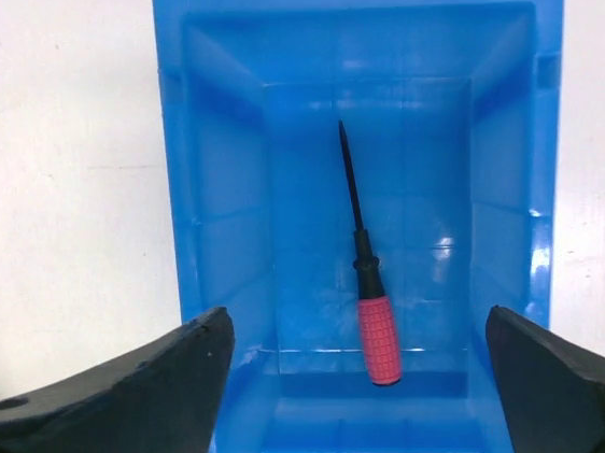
From the tips of the fingers, how far is it to the screwdriver? [mm] Roughly is fine. Tell me briefly.
=> Roughly 130 mm.
What is the fingertip distance to the bin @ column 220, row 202? [mm] Roughly is fine. Tell me briefly.
=> Looks like 96 mm.
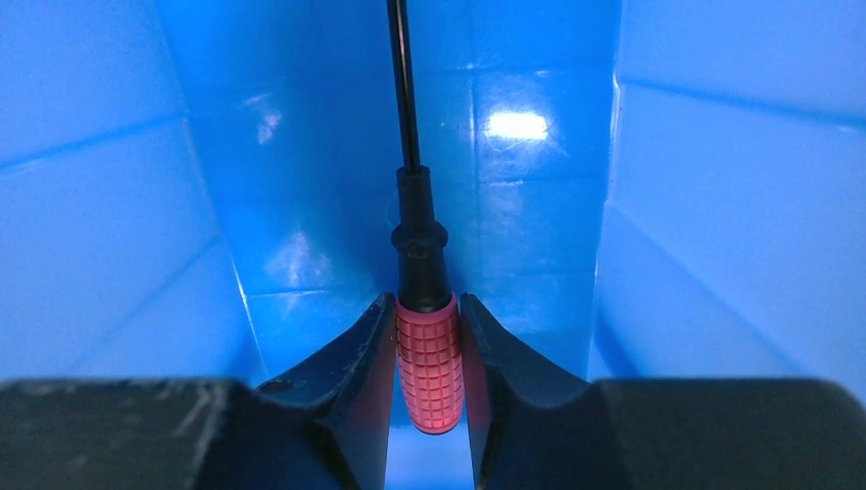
From the tips of the fingers, how far is it to the screwdriver @ column 417, row 241? [mm] Roughly is fine. Tell me briefly.
=> Roughly 33 mm.
What is the fingertip distance to the bin @ column 102, row 203? [mm] Roughly is fine. Tell me briefly.
=> Looks like 93 mm.
